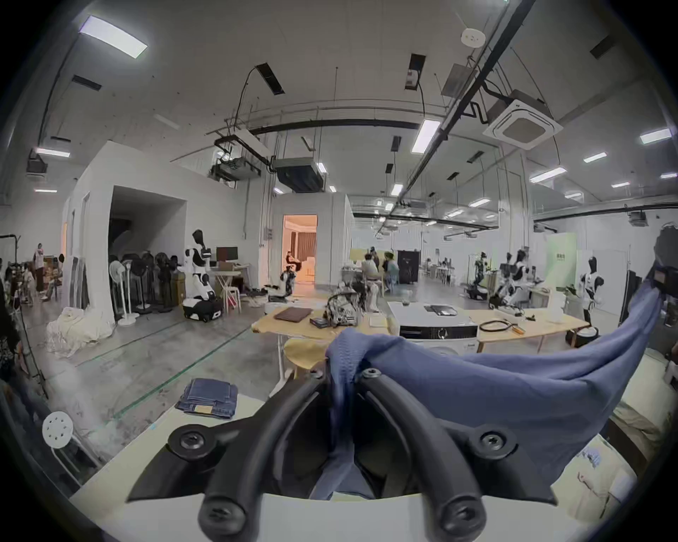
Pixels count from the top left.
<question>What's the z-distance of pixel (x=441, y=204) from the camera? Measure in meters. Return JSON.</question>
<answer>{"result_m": 7.83}</answer>
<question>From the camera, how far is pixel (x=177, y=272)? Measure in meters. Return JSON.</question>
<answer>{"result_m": 3.54}</answer>
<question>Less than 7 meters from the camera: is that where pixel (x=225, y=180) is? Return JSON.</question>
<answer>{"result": true}</answer>
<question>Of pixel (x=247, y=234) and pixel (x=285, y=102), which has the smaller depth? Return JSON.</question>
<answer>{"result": "pixel (x=285, y=102)"}</answer>
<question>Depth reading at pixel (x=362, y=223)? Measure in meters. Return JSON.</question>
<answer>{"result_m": 8.40}</answer>
